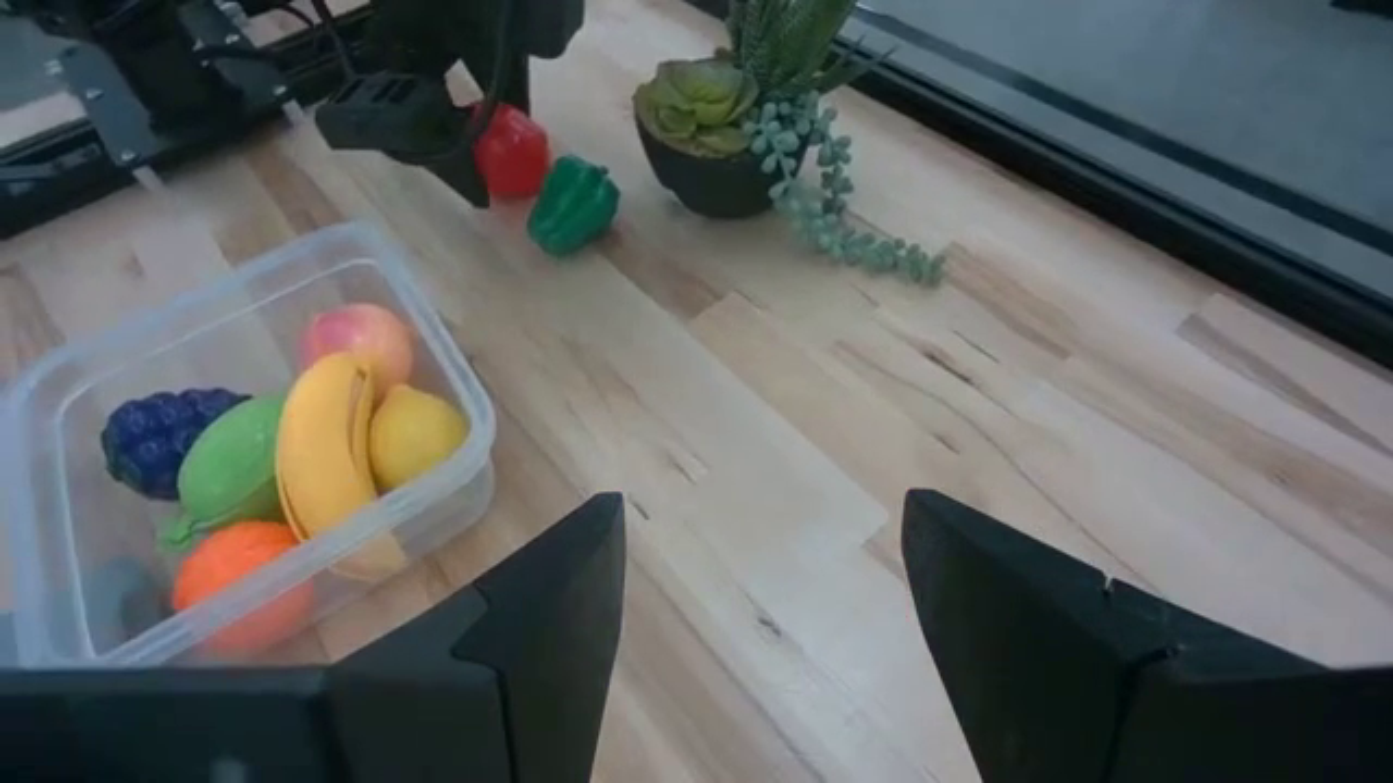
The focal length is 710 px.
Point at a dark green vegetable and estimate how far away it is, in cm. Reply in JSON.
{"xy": [577, 203], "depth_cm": 39.2}
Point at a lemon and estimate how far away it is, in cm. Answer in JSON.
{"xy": [418, 431], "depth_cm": 30.2}
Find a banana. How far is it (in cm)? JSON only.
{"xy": [327, 488], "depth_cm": 27.8}
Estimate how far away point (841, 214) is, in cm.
41.9
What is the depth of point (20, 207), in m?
0.463
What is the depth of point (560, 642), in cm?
7.2
